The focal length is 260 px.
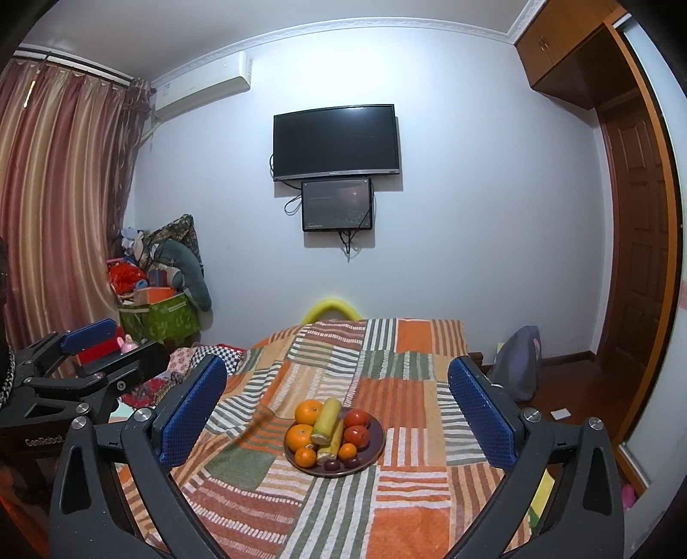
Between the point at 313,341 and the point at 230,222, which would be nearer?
the point at 313,341

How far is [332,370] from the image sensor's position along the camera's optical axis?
27.53 inches

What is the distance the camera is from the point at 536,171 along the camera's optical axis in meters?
1.229

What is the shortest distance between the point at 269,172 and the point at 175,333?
117.7cm

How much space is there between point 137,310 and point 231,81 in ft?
5.312

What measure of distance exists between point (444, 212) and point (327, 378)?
3.855 ft

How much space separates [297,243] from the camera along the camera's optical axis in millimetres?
1566

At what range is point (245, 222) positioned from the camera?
62.45 inches

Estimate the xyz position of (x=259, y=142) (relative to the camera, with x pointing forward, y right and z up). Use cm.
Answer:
(147.1, -48.8, 90.4)

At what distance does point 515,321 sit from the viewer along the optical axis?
57.09 inches

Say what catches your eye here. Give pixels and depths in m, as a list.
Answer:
- dark round plate (378, 441): 0.431 m
- patchwork blanket (266, 465): 0.391 m
- yellow-green gourd (325, 421): 0.434 m
- grey backpack (518, 366): 1.202 m

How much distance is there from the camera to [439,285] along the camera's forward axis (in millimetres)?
1488

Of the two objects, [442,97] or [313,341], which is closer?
[313,341]

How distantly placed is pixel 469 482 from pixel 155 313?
64.87 inches

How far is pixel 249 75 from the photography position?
134.0 cm

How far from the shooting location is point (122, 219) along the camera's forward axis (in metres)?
1.563

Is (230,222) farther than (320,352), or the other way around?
(230,222)

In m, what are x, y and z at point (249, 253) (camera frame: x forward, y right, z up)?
(1.624, -0.553, 0.202)
